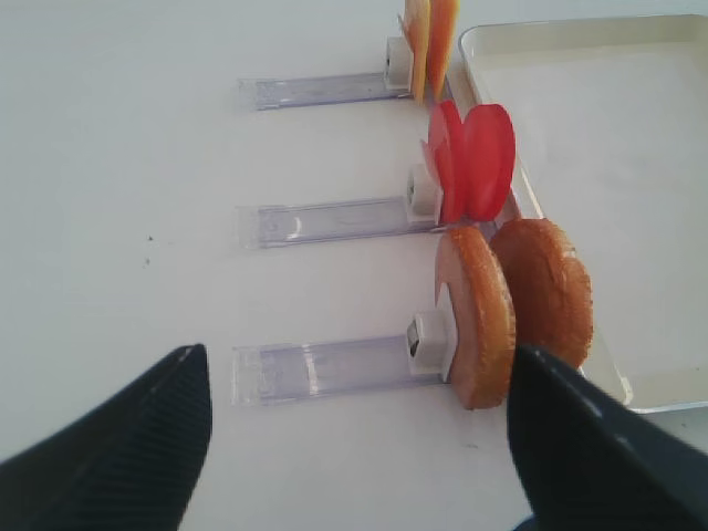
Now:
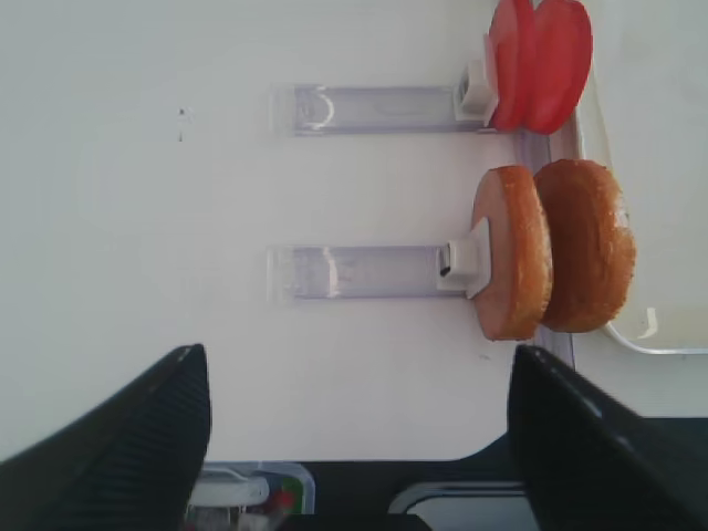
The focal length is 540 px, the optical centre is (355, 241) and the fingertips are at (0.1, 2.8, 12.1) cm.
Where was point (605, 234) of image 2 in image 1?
[555, 265]
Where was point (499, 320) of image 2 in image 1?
[472, 373]
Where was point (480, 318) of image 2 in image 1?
[458, 391]
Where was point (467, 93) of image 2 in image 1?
[414, 193]
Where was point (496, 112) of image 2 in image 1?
[442, 204]
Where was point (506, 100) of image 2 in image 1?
[448, 189]
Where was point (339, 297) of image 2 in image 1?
[310, 395]
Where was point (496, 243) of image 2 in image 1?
[456, 300]
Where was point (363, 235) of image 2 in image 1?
[332, 331]
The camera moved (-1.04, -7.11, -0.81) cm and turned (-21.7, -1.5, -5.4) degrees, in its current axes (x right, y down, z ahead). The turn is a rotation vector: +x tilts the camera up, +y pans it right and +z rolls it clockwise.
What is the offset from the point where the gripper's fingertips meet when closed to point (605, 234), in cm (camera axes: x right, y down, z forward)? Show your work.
In image 1: (555, 265)
Lens distortion: small
With the camera's turn undone = (555, 265) rotated by (21.7, 1.5, 5.4) degrees = (589, 74)
Disparity in y = 74 − 234 = -160 px
Pixels from centre = 74 − 241 = -167 px
Depth = (focal length × move down − pixels from centre × move ahead) / disparity = (540 × (-7.11) − (-167) × (-0.81)) / (-160) = (-3839.4 − 135.27) / (-160) = -3974.67 / (-160) = 24.8 cm
Right of the camera = (x − centre x) × depth / focal length = (605 − 355) × 24.8 / 540 = 11.5 cm
Down from the camera = (y − centre y) × depth / focal length = (234 − 241) × 24.8 / 540 = -0.3 cm
From the fingertips = (right, down, depth) − fingertips = (11.5, -0.3, 24.8) − (0.1, 2.8, 12.1) = (11.4, -3.1, 12.7) cm
Between the fingers? no
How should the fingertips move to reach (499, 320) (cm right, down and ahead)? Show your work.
In image 1: (472, 373)
Lens distortion: small
With the camera's turn undone = (472, 373) rotated by (21.7, 1.5, 5.4) degrees = (481, 177)
Disparity in y = 177 − 320 = -143 px
Pixels from centre = 177 − 241 = -64 px
Depth = (focal length × move down − pixels from centre × move ahead) / disparity = (540 × (-7.11) − (-64) × (-0.81)) / (-143) = (-3839.4 − 51.84) / (-143) = -3891.24 / (-143) = 27.2 cm
Right of the camera = (x − centre x) × depth / focal length = (499 − 355) × 27.2 / 540 = 7.3 cm
Down from the camera = (y − centre y) × depth / focal length = (320 − 241) × 27.2 / 540 = 4.0 cm
From the fingertips = (right, down, depth) − fingertips = (7.3, 4.0, 27.2) − (0.1, 2.8, 12.1) = (7.2, 1.2, 15.1) cm
Between the fingers? no
